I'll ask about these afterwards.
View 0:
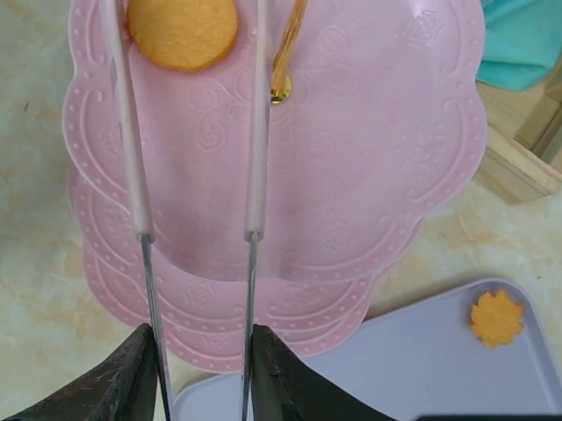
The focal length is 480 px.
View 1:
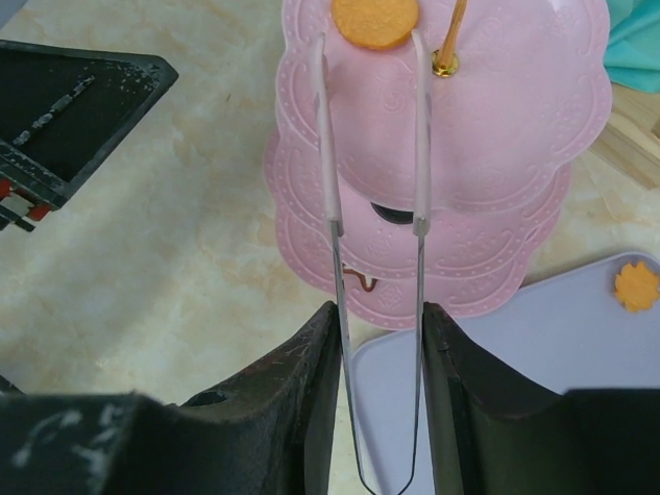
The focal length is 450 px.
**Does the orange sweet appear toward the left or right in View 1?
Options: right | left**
right

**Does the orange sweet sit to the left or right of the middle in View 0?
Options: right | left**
left

